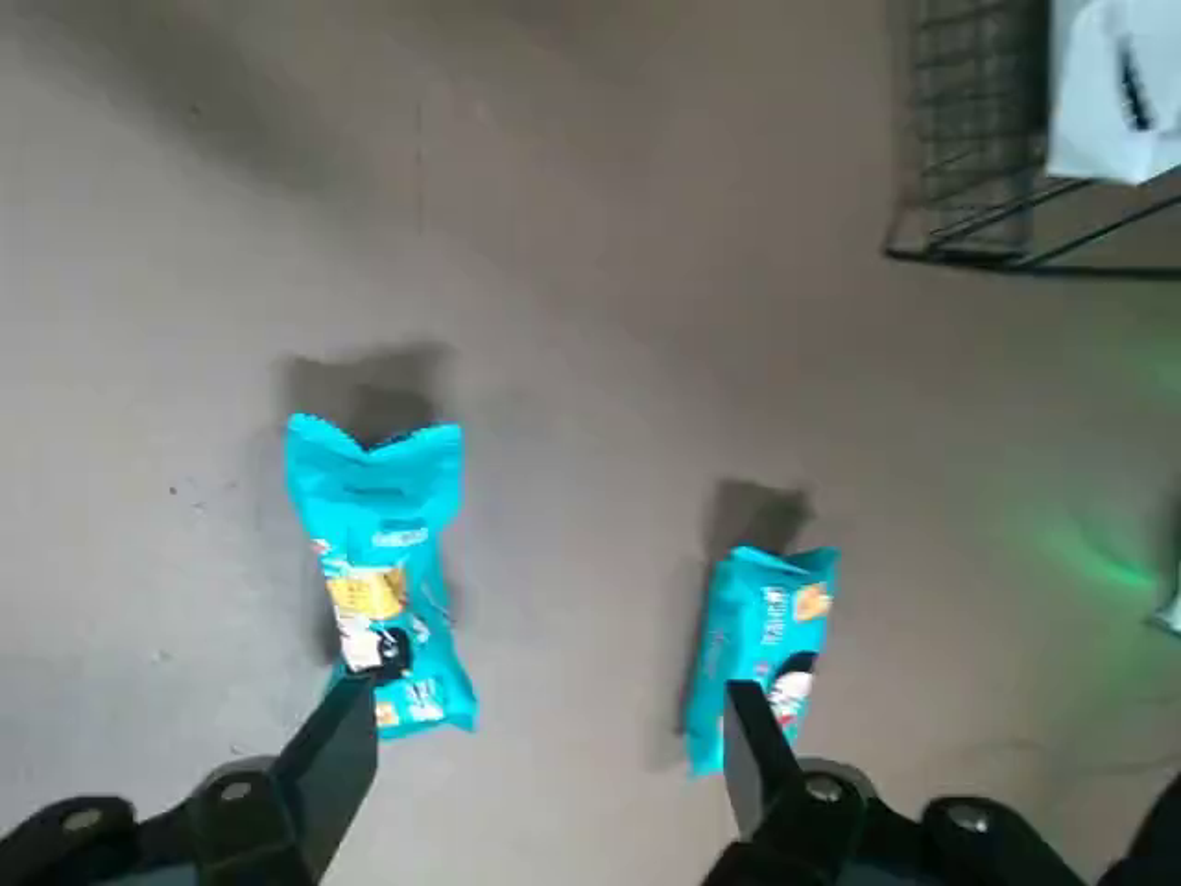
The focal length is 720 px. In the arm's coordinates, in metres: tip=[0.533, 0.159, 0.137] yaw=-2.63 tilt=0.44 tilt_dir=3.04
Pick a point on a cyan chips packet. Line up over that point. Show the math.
Cyan chips packet: pixel (375, 508)
Going straight down, the gripper lands at: (448, 483)
Offset right in the picture ~ -0.029 m
Offset up in the picture ~ 0.013 m, after correcting for the viewing angle (in raw pixels, the point is below the landing spot)
Picture right, in the arm's axes = (cos(yaw), sin(yaw)) = (cos(-2.63), sin(-2.63)) = (-0.872, -0.490)
Picture up, in the arm's axes = (-sin(yaw), cos(yaw)) = (0.490, -0.872)
Move = offset right * picture right + offset up * picture up = -0.029 * (-0.872, -0.490) + 0.013 * (0.490, -0.872) = (0.032, 0.003) m
New position = tip + move = (0.533, 0.159) + (0.032, 0.003) = (0.565, 0.162) m
Length of the move = sqrt(0.032**2 + 0.003**2) = 0.032 m
Already lined up (within 0.02 m)? 0.032 >= 0.02, so no
